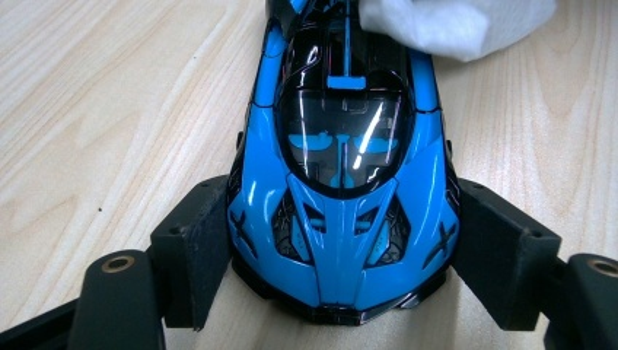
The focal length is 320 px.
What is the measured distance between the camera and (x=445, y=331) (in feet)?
0.310

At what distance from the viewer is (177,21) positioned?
0.161m

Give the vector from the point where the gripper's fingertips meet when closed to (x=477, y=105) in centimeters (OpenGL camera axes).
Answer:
(6.0, 3.6, -1.8)

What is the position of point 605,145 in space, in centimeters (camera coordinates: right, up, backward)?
(11.4, 1.2, -12.1)

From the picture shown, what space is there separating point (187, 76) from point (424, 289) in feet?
0.426

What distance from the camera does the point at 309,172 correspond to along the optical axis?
8.2 cm

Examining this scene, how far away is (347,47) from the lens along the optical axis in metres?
0.091

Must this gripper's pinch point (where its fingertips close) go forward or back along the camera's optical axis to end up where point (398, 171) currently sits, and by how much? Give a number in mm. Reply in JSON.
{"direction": "back", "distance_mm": 32}

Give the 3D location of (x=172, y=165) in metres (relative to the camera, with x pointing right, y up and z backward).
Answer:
(-0.053, 0.004, -0.124)

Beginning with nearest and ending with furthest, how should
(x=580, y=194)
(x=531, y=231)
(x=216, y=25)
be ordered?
1. (x=531, y=231)
2. (x=580, y=194)
3. (x=216, y=25)

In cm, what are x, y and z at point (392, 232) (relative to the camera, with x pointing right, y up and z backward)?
(2.0, -1.4, -7.7)

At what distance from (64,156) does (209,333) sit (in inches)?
3.68

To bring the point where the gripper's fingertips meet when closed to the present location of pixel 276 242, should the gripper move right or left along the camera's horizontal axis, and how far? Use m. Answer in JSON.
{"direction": "left", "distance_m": 0.018}

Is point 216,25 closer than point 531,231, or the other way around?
point 531,231

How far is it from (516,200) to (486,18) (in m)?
0.063

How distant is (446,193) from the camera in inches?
3.12

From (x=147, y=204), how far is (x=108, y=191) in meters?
0.017

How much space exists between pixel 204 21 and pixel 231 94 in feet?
0.169

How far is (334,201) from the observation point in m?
0.078

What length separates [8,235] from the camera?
11.4 cm

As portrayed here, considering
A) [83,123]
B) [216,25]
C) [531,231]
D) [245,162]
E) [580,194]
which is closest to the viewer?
[531,231]

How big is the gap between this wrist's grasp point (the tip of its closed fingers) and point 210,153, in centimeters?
5.3

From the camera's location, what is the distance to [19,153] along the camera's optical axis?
12.9 centimetres

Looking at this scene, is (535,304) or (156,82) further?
(156,82)

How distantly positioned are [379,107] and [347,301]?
0.051 meters

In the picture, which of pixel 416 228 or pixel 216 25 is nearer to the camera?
pixel 416 228

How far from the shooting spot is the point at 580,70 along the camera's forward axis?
13.7 centimetres
